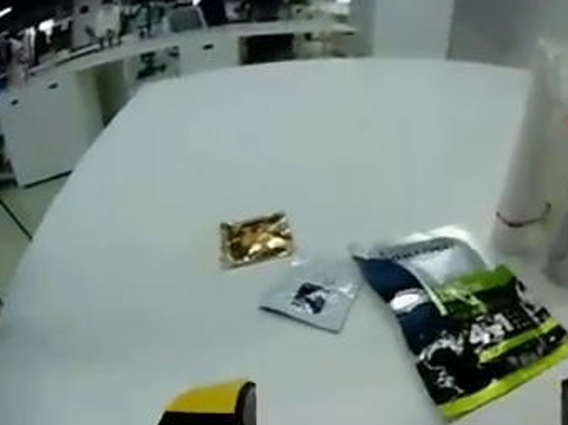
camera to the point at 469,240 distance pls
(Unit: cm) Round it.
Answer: 28 centimeters
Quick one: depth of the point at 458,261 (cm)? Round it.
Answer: 26 centimeters
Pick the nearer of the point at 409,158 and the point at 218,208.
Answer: the point at 218,208
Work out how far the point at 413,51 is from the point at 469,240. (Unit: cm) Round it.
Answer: 275 centimeters
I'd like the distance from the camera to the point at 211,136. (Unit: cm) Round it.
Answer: 54 centimeters
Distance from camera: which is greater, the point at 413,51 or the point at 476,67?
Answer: the point at 413,51
